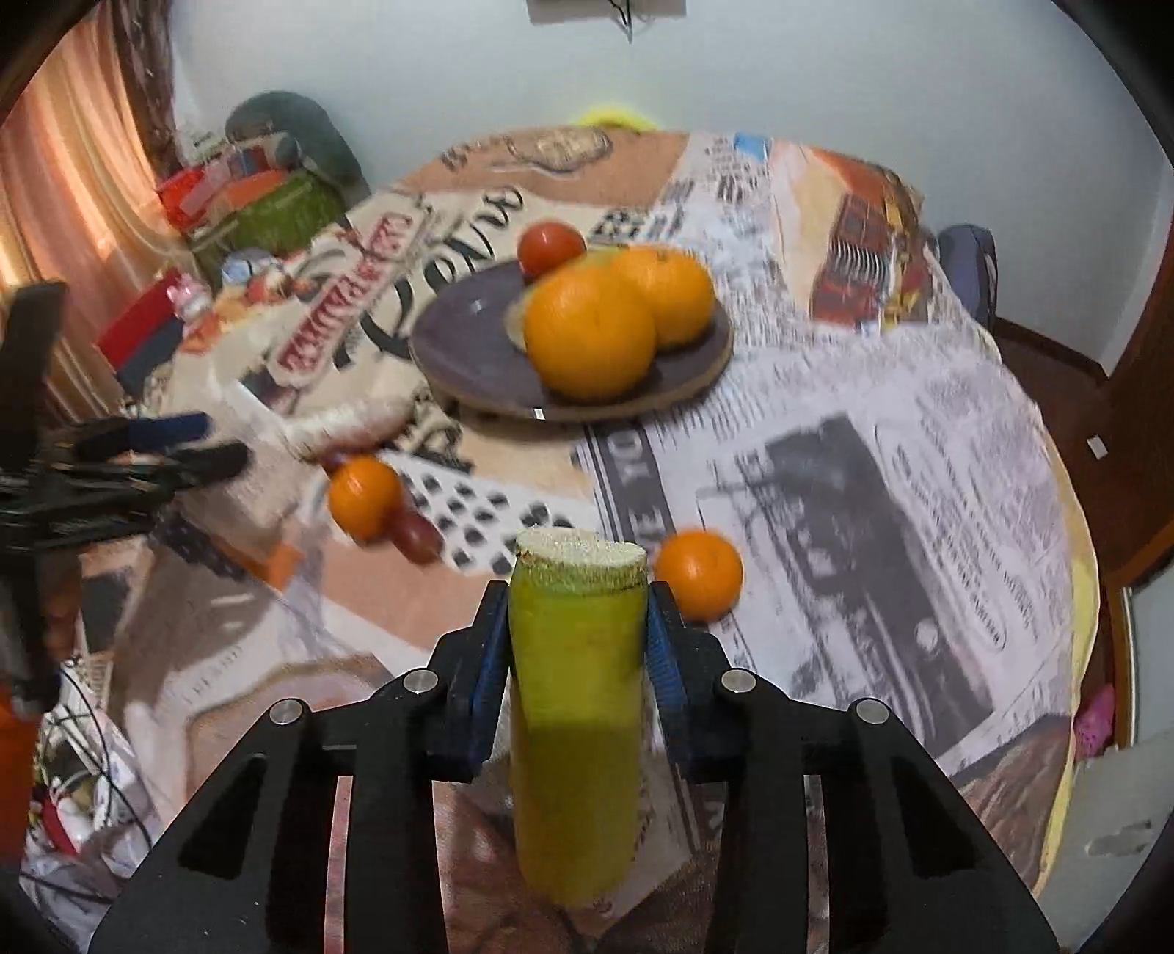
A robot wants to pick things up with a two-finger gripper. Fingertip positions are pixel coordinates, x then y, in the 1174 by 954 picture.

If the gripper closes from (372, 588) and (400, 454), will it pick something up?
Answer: Yes

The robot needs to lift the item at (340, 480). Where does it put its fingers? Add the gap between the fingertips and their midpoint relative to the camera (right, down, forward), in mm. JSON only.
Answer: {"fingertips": [[364, 567], [417, 471]], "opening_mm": 57, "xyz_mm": [-85, 14, 199]}

